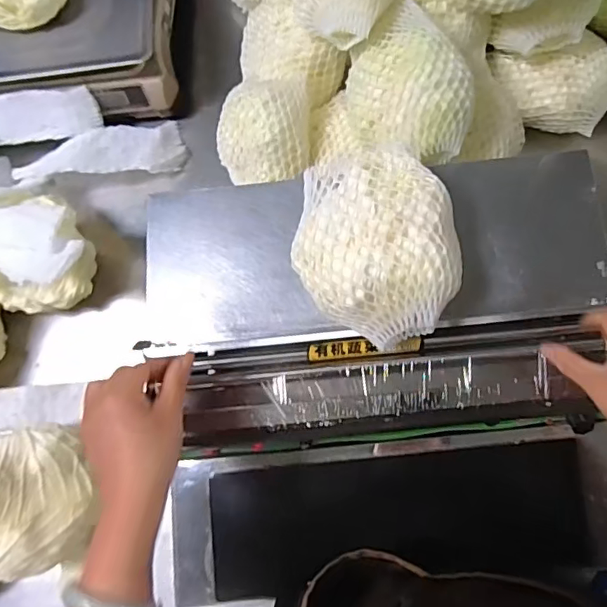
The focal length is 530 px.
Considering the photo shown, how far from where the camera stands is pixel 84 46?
2.550 ft

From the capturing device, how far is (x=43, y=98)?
2.506ft

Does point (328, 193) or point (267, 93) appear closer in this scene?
point (328, 193)

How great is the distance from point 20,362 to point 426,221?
23.65 inches

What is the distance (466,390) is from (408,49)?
0.37 metres

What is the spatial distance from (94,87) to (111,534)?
0.59 m

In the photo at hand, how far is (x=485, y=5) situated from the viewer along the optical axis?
55.5cm

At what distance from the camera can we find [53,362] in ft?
2.63

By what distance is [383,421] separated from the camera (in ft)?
1.73

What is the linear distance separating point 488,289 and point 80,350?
1.906 ft

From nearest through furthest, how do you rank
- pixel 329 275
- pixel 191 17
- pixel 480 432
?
pixel 329 275, pixel 480 432, pixel 191 17

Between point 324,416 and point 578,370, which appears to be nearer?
point 578,370

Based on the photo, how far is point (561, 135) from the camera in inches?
27.19

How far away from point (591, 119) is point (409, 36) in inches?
11.20

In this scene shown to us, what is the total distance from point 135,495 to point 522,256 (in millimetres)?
411

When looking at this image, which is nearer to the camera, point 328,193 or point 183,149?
point 328,193

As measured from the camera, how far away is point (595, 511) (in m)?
0.53

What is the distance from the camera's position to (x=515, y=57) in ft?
2.13

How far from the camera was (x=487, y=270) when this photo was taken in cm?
53.0

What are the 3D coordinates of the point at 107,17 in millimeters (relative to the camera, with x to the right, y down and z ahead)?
(-268, -403, 767)

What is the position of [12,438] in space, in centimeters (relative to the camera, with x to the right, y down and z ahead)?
(-32.8, 15.3, 67.7)

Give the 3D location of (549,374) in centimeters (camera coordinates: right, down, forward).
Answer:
(24.3, 6.9, 49.4)

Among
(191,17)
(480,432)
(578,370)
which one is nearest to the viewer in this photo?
(578,370)
